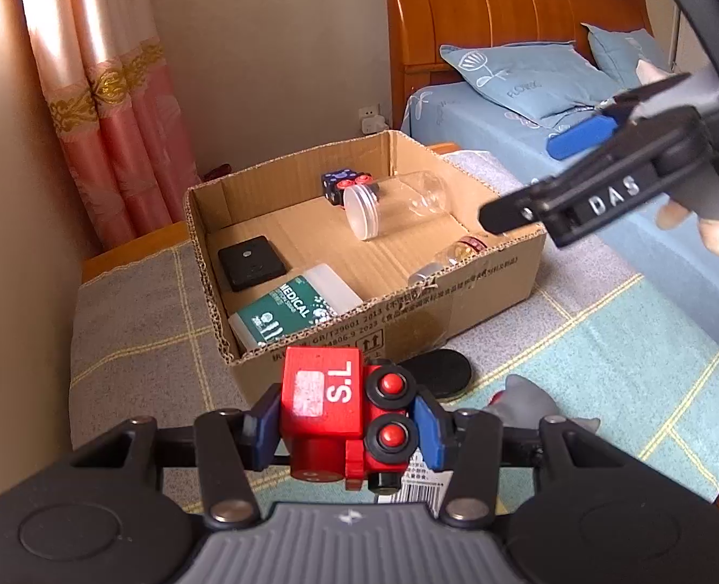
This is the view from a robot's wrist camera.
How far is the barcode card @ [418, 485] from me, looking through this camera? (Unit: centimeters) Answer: roughly 22.3 centimeters
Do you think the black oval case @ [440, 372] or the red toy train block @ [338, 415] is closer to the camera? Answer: the red toy train block
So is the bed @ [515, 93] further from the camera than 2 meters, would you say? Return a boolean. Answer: false
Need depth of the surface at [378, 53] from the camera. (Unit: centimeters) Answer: roughly 121.0 centimeters
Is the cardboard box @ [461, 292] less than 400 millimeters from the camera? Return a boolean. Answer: true
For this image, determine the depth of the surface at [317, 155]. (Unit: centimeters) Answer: roughly 43.0 centimeters
